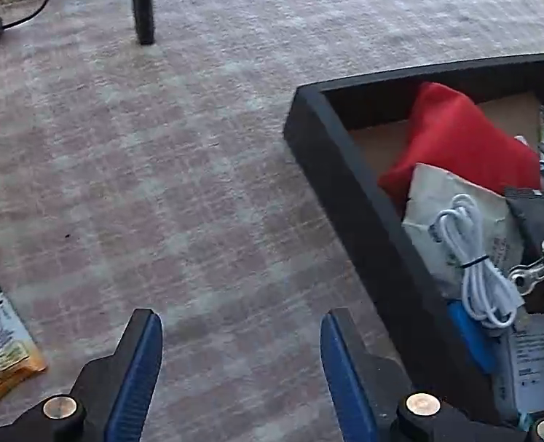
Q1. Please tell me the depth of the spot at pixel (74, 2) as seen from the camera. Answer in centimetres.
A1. ~33.5 centimetres

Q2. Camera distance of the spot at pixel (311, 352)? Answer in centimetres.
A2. ~24.0 centimetres

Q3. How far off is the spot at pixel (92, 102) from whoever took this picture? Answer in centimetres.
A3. ~28.8 centimetres

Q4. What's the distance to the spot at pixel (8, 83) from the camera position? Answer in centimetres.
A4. ~28.1 centimetres

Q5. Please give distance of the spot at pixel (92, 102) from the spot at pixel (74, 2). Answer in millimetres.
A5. ~129 millimetres

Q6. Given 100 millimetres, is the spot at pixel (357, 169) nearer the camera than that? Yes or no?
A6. no

